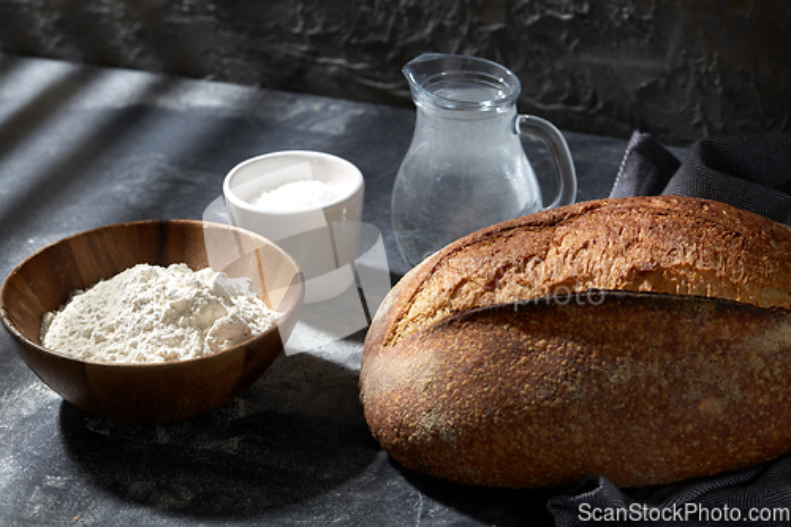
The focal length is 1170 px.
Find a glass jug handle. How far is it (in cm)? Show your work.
Position in the image: (557, 155)
Endpoints: (533, 116), (575, 200)
Span in pixels = sqrt((575 - 533)^2 + (200 - 116)^2) = 94 px
True span ≈ 6.0 cm
Depth = focal length * true span / span in pixels = 1170 * 6.0 / 94 = 74.7 cm
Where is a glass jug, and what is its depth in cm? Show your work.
Position in the image: (469, 155)
Endpoints: (416, 263), (489, 60)
Span in pixels = sqrt((489 - 416)^2 + (263 - 60)^2) = 216 px
True span ≈ 13.9 cm
Depth = focal length * true span / span in pixels = 1170 * 13.9 / 216 = 75.3 cm
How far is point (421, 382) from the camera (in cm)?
63.4
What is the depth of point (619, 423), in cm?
60.5
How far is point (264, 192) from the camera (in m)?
0.789
